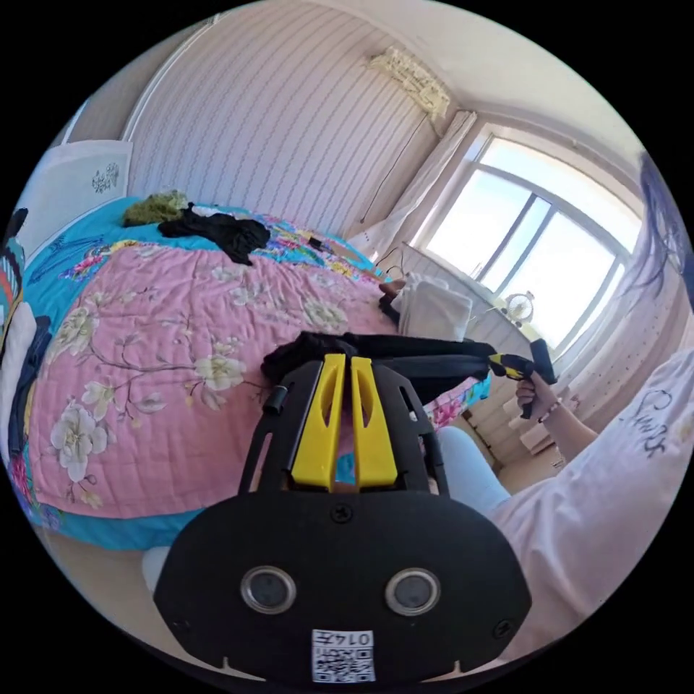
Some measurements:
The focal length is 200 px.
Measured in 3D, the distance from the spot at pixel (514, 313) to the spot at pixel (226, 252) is 2.40 m.
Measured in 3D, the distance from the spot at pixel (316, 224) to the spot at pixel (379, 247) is 0.91 m.
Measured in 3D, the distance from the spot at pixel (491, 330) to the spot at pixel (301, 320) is 1.97 m.
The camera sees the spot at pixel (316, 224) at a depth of 2.22 m.
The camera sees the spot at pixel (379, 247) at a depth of 2.59 m.
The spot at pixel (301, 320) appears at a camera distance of 0.72 m.
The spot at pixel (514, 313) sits 1.63 m from the camera.
